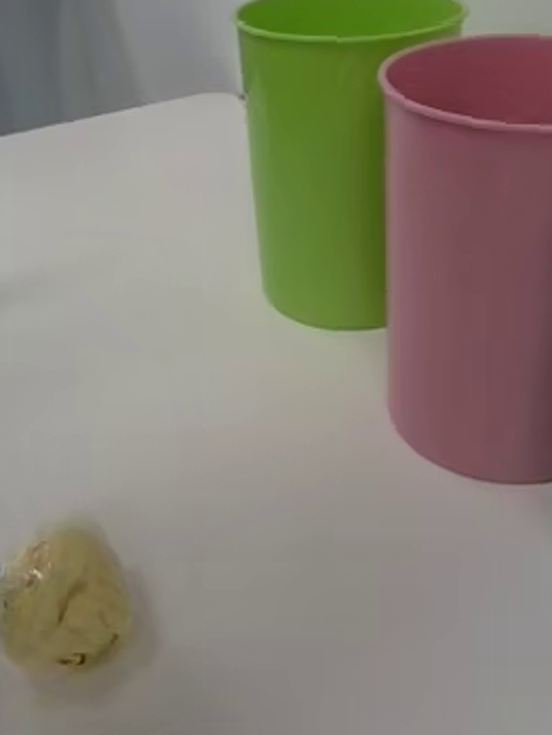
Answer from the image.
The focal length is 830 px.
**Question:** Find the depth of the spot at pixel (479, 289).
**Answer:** 41.9 centimetres

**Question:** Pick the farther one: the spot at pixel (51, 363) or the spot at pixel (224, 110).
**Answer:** the spot at pixel (224, 110)

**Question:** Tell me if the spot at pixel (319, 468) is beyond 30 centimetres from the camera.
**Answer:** yes

